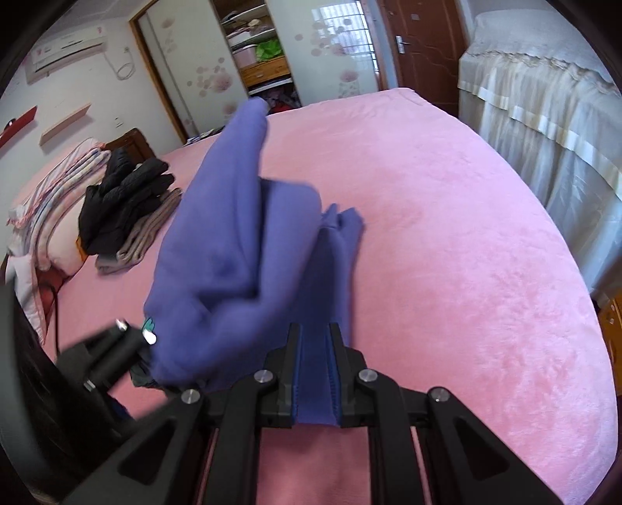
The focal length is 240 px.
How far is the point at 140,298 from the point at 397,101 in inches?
45.08

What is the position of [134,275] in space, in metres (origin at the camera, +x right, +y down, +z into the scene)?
(-0.429, 0.019, 0.456)

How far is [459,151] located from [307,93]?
1.875m

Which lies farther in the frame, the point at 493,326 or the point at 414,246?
the point at 414,246

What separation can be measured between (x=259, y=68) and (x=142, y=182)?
1.942 metres

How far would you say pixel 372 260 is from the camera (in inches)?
11.29

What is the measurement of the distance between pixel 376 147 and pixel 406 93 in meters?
0.795

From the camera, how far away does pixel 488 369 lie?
6.37 inches

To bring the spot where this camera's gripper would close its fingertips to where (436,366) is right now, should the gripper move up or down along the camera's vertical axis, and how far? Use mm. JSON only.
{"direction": "down", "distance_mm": 55}

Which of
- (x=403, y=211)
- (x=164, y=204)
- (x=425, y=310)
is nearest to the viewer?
(x=425, y=310)

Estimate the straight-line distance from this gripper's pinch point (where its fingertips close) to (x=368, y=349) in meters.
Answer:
0.112

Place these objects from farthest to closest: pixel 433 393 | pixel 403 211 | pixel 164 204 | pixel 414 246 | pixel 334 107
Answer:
pixel 334 107
pixel 164 204
pixel 403 211
pixel 414 246
pixel 433 393

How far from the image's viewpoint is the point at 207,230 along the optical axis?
129 mm

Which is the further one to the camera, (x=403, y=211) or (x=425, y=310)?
(x=403, y=211)

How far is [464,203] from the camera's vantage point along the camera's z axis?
11.89 inches

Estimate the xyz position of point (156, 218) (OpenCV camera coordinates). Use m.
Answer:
(-0.440, -0.139, 0.560)

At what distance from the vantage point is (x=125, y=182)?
16.88 inches

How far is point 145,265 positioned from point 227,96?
2.098m

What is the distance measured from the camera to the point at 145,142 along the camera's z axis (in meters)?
1.475

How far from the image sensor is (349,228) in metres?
0.313

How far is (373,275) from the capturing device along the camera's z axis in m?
0.272

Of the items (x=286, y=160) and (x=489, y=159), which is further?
(x=286, y=160)

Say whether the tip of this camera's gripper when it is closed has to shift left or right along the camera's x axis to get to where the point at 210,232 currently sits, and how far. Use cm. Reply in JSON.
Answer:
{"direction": "left", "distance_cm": 6.0}

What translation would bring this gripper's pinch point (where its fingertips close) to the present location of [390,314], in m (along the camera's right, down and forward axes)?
(0.079, 0.012, 0.105)

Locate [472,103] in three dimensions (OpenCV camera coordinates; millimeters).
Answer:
(1053, -1085, 1015)

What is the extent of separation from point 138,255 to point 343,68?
80.66 inches

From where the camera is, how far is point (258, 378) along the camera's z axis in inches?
3.05
